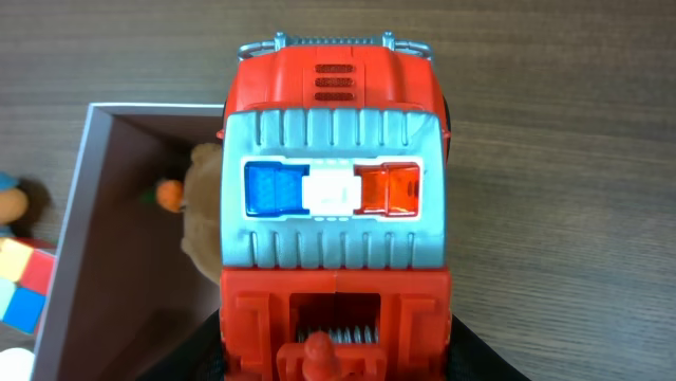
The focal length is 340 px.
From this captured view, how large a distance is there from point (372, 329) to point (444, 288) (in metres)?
0.02

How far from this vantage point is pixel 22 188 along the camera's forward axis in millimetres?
295

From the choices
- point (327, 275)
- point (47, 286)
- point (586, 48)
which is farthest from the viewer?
point (586, 48)

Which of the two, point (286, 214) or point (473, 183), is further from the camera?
point (473, 183)

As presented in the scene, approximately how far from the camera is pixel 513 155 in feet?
0.81

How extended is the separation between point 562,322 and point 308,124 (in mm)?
237

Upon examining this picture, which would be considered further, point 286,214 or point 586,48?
point 586,48

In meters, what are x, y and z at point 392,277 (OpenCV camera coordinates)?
(0.011, 0.017, 0.066)

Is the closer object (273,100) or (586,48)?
(273,100)

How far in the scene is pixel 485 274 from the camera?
232 mm

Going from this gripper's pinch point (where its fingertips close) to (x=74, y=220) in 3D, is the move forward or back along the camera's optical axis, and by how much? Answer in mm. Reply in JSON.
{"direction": "forward", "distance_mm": 84}

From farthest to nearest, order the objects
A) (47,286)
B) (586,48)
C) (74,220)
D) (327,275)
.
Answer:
(586,48), (47,286), (74,220), (327,275)

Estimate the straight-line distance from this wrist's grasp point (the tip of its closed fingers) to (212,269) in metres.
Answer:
0.11

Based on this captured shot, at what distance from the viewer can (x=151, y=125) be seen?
0.684 feet

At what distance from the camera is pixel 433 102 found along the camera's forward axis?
7.2cm

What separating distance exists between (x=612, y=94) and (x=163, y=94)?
1.157 feet

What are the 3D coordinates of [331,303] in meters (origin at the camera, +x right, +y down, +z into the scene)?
(-0.001, 0.023, 0.069)

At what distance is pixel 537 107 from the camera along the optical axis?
0.25 meters

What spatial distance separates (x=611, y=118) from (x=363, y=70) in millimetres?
257

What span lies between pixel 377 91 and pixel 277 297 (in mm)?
46

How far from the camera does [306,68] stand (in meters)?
0.07

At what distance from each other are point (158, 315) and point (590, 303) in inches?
11.77

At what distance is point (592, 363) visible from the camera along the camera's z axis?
213mm

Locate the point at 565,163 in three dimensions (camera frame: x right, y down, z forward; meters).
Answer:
(0.163, -0.018, 0.240)

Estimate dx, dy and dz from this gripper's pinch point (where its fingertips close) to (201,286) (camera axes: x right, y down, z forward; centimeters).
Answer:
(-10.0, 3.8, 16.1)

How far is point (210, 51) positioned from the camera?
297 mm

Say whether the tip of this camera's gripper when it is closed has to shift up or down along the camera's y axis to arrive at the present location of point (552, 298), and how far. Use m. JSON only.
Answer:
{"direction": "down", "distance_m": 0.037}
